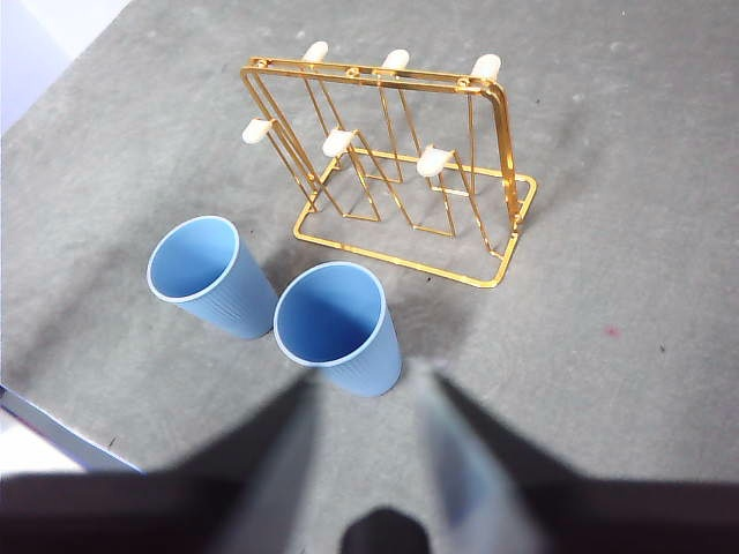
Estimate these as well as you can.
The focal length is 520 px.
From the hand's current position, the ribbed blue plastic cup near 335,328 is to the left.
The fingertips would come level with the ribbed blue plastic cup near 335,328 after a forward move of 270 millimetres.
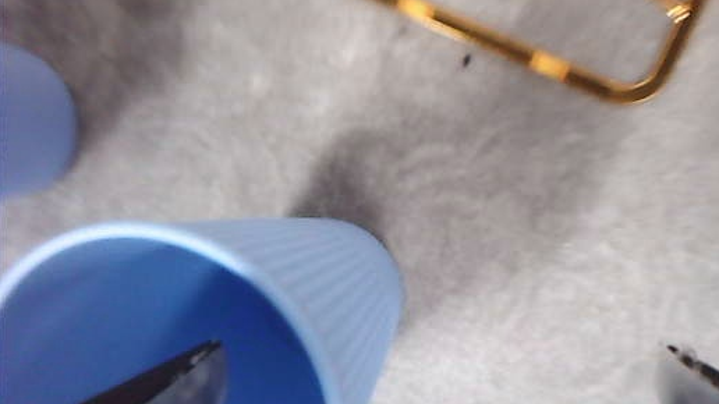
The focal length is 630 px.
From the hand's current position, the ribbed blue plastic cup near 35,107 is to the left.
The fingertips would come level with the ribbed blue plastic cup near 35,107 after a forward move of 98 millimetres.
